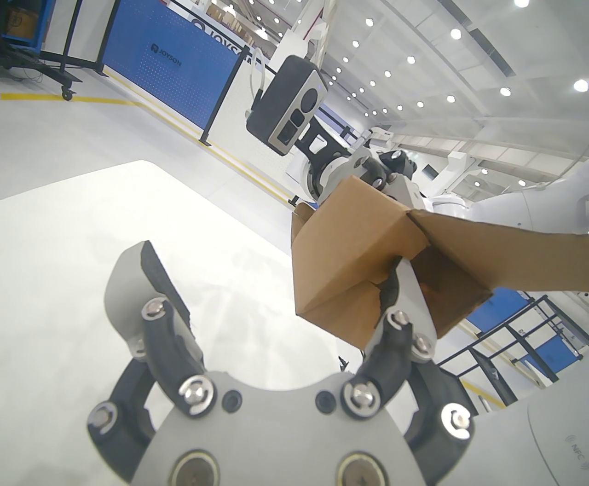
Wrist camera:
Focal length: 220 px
Who's closer to the camera, the surface at <211, 185> or the surface at <52, 162>?
It looks like the surface at <52, 162> is nearer.
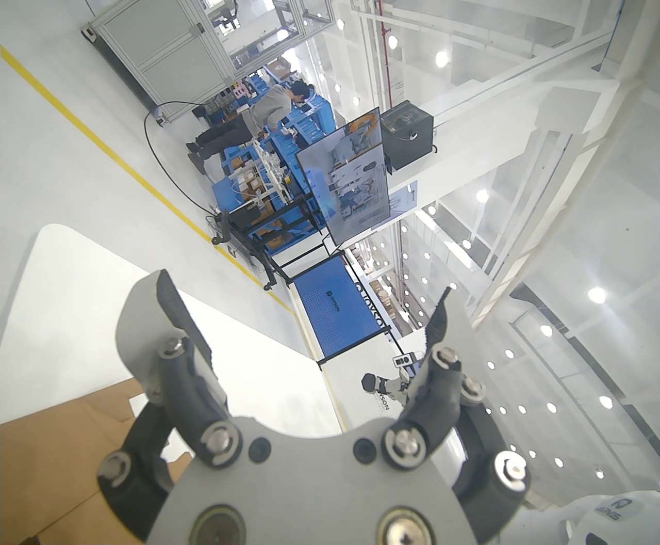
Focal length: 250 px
Who's closer to the camera, the surface at <570, 400> or the surface at <267, 412>?
It looks like the surface at <267, 412> is nearer.
